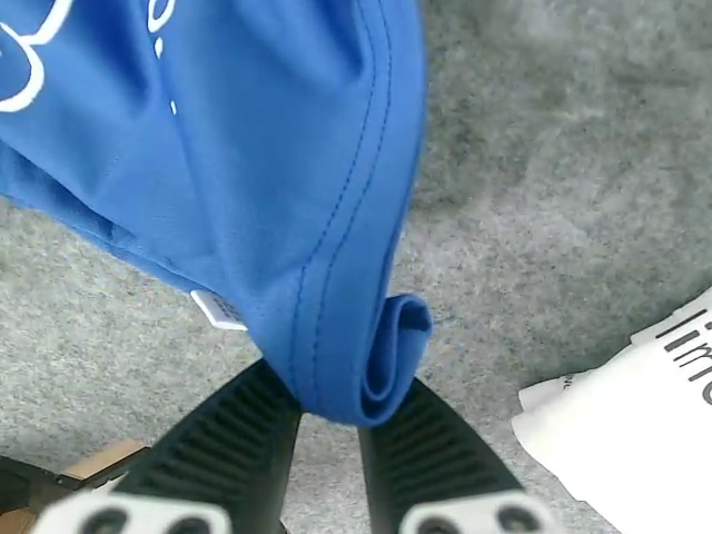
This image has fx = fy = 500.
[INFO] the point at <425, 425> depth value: 10.1 centimeters.
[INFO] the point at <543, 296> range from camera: 19.6 centimeters.
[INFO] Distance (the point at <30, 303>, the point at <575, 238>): 22.4 centimeters.
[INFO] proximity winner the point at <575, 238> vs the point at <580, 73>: The point at <580, 73>.
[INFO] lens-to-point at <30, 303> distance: 21.6 centimeters.
